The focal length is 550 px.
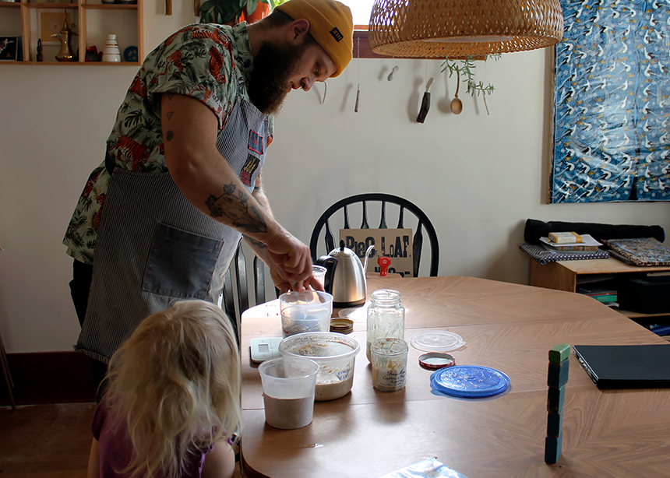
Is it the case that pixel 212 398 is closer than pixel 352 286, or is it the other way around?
pixel 212 398

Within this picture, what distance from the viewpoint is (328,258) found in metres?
1.73

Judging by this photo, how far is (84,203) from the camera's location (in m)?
1.38

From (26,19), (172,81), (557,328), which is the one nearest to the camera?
(172,81)

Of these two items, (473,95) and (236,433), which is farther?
(473,95)

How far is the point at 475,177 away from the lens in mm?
2988

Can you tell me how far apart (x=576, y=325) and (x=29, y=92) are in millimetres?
2609

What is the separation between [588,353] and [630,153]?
7.02 ft

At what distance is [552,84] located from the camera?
9.46ft

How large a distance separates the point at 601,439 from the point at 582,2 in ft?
8.51

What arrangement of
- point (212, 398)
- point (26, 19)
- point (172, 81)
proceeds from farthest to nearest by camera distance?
point (26, 19), point (172, 81), point (212, 398)

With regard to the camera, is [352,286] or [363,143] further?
[363,143]

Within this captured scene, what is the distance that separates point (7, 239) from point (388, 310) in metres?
2.31

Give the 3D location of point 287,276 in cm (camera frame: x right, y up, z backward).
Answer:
(-12, -10, -143)

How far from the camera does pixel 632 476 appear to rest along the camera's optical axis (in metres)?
0.80

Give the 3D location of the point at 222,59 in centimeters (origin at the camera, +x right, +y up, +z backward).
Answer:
(-25, 40, -123)

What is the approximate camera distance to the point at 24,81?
104 inches

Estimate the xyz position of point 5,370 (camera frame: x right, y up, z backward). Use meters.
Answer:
(-1.58, -0.63, -2.62)

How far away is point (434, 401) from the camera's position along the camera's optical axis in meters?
1.06

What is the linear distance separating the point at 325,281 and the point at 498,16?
35.5 inches

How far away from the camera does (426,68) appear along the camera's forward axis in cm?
286

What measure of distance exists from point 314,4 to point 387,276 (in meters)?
1.16

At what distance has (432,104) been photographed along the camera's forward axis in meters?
2.89
